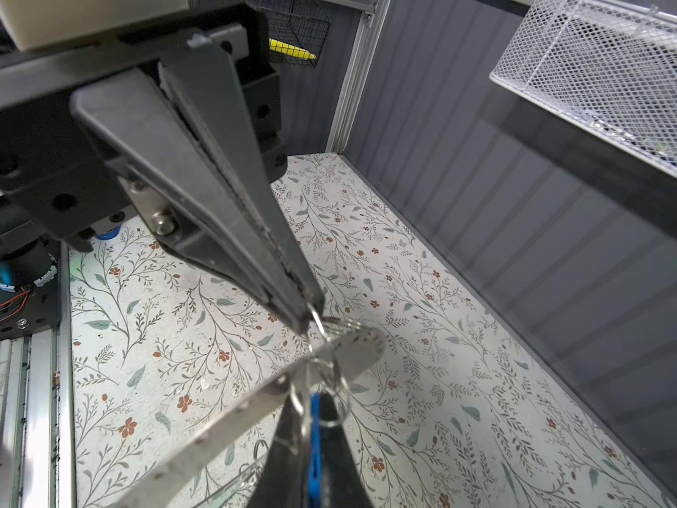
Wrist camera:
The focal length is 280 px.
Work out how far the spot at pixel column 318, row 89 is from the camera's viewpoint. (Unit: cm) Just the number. 80.2
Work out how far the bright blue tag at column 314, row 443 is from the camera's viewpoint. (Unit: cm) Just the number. 7.1
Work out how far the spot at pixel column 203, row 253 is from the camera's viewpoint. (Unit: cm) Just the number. 10.2
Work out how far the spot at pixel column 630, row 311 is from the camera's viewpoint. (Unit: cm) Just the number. 50.4
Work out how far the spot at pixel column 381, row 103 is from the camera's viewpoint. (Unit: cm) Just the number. 80.8
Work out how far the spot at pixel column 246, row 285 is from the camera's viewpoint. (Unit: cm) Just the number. 9.1
